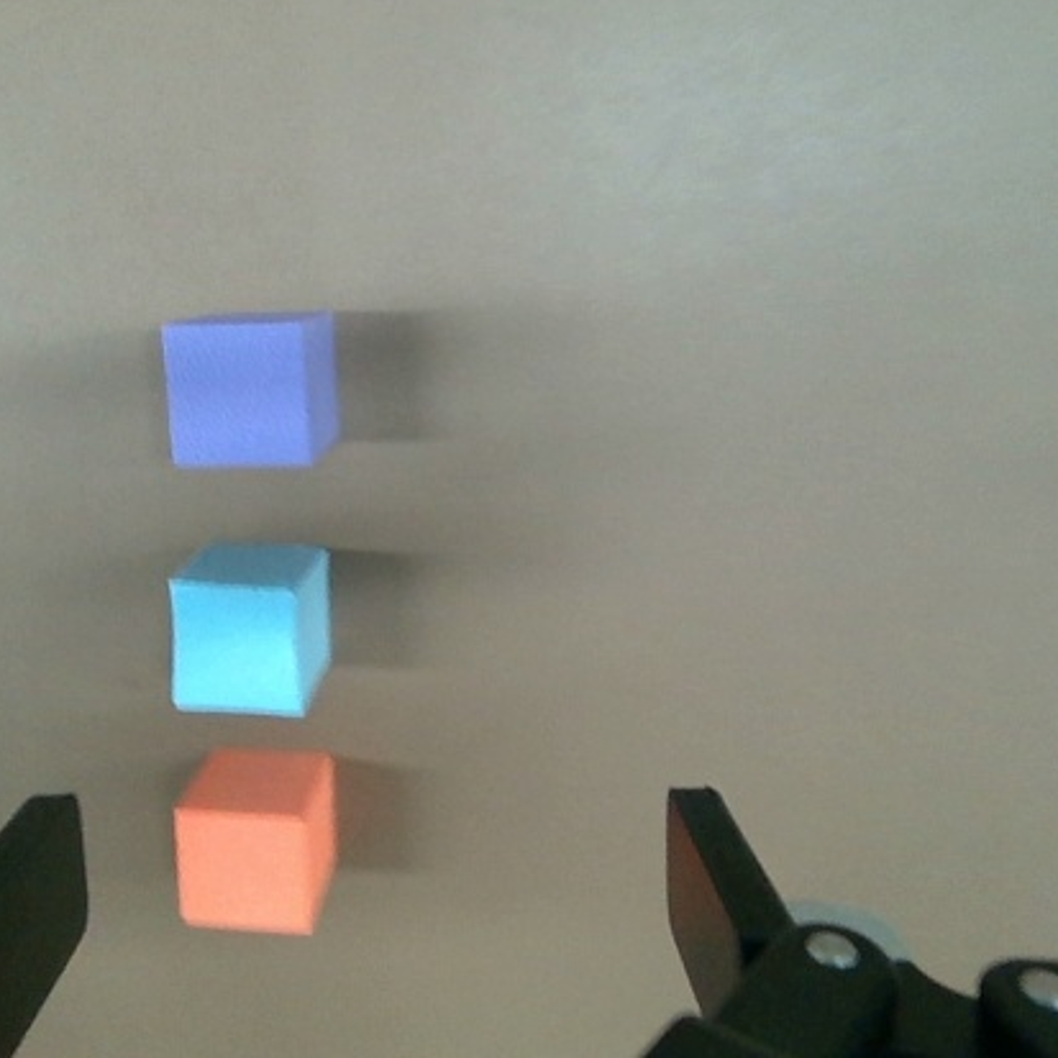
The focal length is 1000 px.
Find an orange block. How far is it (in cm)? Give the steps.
Pixel: (257, 821)
Endpoints: (251, 929), (259, 752)
Span in pixels = sqrt((259 - 251)**2 + (929 - 752)**2) = 177 px
Actual span ~ 8.2 cm
Distance = focal length * actual span / span in pixels = 1000 * 8.2 / 177 = 46.3 cm
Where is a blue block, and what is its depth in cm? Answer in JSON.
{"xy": [249, 603], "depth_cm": 43.0}
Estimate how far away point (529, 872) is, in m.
0.516
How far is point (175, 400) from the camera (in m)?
0.414
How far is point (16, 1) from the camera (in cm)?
44.4
